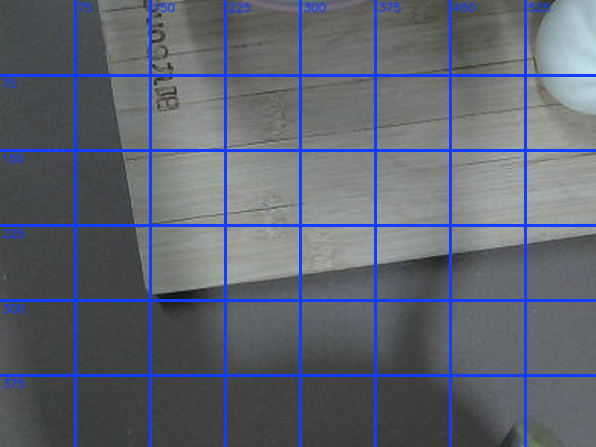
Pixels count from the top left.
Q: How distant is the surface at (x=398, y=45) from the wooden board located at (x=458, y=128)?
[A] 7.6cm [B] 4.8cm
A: B
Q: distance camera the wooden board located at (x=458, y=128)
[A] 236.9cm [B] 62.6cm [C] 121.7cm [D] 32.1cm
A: D
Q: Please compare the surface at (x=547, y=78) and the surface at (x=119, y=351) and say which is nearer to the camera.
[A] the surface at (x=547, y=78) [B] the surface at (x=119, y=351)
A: A
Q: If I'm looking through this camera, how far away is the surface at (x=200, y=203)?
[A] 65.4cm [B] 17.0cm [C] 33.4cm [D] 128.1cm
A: C
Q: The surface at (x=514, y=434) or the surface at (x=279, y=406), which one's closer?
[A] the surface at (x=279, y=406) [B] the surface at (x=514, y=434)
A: B
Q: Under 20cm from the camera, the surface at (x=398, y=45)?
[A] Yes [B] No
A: B
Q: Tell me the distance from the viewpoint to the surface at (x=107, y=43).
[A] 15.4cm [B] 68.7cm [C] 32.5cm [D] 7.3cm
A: C
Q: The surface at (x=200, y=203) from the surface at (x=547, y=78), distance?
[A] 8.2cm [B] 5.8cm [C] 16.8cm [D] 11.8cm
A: C
